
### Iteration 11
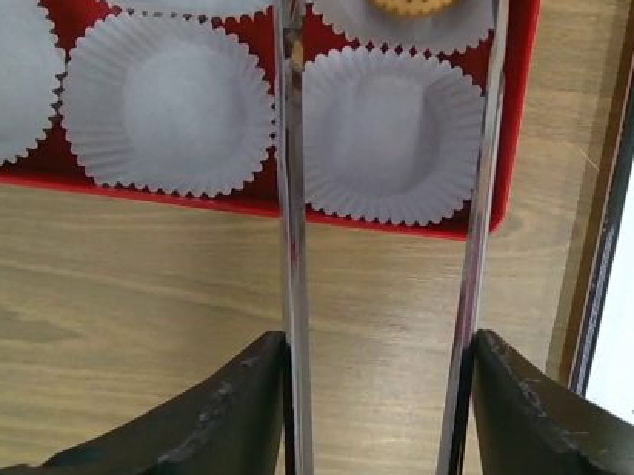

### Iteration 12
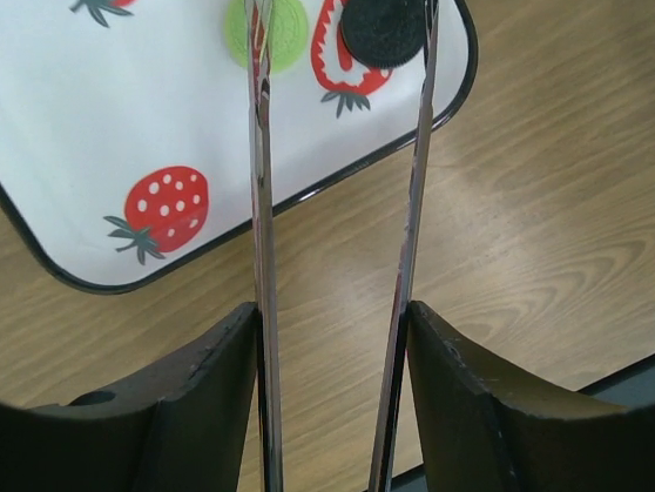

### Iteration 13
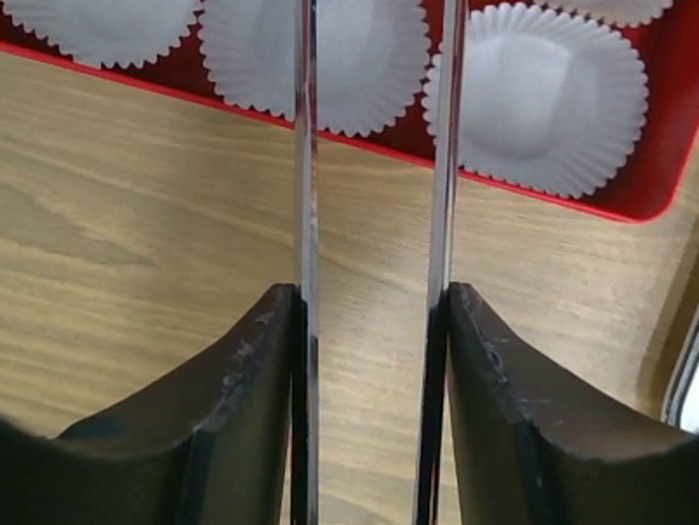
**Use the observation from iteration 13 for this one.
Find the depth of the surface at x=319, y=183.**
Around 0.274 m.

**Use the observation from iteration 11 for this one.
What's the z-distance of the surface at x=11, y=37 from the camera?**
About 0.253 m from the camera.

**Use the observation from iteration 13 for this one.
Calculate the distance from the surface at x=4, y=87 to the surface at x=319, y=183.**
I get 0.128 m.

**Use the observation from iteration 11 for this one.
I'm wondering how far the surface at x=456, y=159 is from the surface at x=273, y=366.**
That's roughly 0.135 m.

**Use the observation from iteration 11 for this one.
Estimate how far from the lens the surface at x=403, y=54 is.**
It's roughly 0.231 m from the lens.

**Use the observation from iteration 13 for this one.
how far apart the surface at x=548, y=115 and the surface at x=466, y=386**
Looks like 0.177 m.

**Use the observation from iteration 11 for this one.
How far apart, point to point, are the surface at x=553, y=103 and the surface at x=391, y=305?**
About 0.110 m.

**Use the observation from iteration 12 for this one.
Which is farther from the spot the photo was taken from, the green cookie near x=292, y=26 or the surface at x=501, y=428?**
the green cookie near x=292, y=26

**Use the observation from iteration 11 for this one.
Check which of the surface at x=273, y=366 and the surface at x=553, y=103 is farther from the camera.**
That's the surface at x=553, y=103.

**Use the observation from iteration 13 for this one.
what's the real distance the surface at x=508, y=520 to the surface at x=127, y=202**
Estimated: 0.233 m.

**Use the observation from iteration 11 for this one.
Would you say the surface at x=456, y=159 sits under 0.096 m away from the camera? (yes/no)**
no

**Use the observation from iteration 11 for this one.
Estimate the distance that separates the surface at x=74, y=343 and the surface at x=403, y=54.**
Around 0.194 m, point to point.

